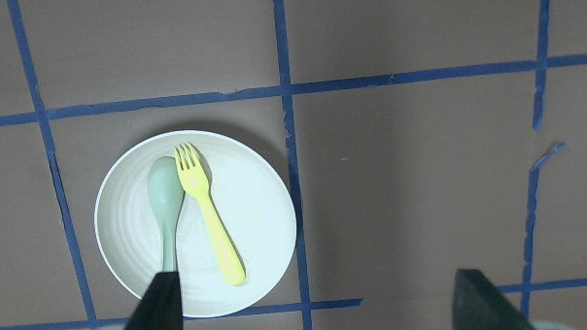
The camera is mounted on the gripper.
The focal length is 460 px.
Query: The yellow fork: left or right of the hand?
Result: Left
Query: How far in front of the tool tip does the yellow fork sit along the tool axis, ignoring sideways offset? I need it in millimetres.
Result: 290 mm
